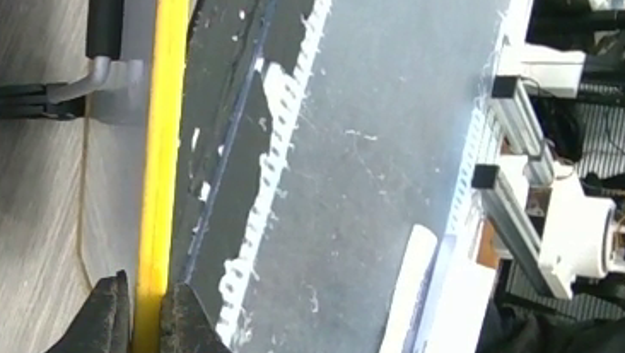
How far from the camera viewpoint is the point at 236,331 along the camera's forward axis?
1.581ft

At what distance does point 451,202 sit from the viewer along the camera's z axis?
0.829 meters

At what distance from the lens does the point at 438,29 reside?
76.0cm

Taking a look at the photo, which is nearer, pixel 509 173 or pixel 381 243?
pixel 381 243

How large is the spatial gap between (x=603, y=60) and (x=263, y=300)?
3.622m

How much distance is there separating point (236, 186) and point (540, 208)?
2.362 ft

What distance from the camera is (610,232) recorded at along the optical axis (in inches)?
43.46

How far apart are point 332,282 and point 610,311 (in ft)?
2.357

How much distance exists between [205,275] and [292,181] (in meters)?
0.114

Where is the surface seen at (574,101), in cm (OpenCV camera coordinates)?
(126.1, -36.6, 404.1)

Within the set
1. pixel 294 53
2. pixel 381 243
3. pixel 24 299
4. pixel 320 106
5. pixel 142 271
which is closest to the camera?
pixel 142 271

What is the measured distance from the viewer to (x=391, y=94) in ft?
2.212

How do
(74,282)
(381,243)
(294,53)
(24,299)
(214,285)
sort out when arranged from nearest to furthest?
(24,299) < (74,282) < (214,285) < (294,53) < (381,243)

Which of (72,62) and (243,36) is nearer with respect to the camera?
(72,62)

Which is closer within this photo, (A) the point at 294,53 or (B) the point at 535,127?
(A) the point at 294,53

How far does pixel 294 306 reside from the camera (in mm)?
547

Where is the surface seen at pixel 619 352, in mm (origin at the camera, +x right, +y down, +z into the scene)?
(411, 245, 1116)

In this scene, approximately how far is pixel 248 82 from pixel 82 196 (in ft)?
0.565

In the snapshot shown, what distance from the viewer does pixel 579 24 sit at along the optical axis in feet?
11.227

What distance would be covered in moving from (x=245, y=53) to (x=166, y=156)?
0.348 meters

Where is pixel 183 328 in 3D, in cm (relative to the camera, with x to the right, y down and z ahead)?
(-1.9, 2.3, 10.9)

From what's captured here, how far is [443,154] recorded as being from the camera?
2.598 ft

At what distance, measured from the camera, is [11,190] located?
315 millimetres
